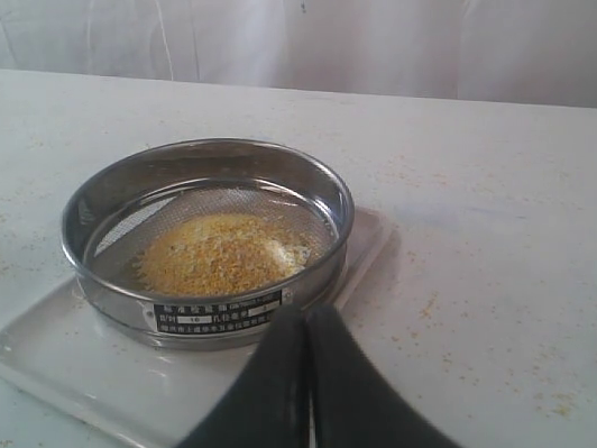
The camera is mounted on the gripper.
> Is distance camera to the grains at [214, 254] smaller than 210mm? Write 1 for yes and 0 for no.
0
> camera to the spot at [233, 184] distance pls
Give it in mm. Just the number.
499
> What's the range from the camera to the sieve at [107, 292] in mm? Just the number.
334
